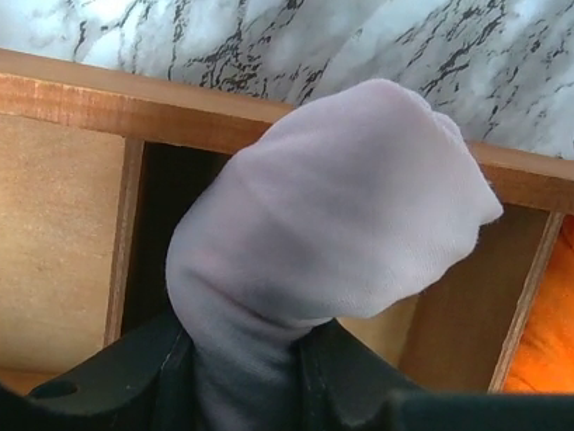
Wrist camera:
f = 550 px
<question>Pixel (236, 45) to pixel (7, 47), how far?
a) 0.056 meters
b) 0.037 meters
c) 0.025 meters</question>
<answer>a</answer>
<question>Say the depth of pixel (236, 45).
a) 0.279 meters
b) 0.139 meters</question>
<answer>b</answer>
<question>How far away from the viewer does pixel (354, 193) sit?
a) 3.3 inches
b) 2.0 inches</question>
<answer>a</answer>
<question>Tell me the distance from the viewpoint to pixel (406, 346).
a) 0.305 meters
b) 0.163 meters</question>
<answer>b</answer>
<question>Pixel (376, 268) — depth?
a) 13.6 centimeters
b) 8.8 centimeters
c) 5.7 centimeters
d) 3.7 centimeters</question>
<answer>b</answer>
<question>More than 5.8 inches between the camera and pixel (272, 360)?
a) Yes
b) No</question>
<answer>b</answer>
